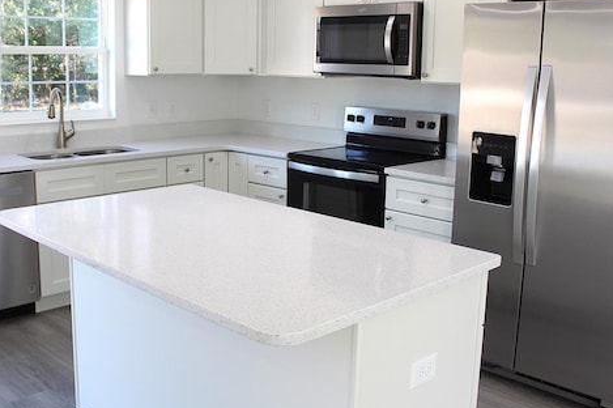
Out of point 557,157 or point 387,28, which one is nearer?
point 557,157

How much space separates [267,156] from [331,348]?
2.79 meters

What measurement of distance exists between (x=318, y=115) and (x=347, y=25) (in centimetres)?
92

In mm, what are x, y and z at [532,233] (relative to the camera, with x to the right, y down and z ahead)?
(988, 127, 3097)

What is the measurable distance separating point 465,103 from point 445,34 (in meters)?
0.71

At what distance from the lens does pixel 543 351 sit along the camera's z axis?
320 cm

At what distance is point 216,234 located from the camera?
2305 mm

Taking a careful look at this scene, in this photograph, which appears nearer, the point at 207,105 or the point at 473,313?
the point at 473,313

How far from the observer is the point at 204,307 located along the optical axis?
1.63 meters

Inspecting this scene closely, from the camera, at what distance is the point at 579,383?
3116 millimetres

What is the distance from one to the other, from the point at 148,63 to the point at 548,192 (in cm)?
268

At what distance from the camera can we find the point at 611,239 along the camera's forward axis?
2920mm

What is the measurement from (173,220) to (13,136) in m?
2.24

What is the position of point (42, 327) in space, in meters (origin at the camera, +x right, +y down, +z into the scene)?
(-1.46, 0.68, 3.79)

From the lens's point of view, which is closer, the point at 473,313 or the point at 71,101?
the point at 473,313

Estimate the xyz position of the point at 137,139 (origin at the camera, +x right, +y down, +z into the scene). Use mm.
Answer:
(-1195, -458, 4845)

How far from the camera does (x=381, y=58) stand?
3969 millimetres

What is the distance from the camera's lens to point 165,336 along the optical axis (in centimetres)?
227

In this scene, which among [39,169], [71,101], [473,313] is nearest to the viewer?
[473,313]

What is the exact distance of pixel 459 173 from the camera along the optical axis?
10.9 feet

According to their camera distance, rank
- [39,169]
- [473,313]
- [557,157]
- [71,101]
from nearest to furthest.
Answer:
[473,313] < [557,157] < [39,169] < [71,101]

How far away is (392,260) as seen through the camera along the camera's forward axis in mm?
2045

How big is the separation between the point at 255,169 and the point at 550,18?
86.2 inches
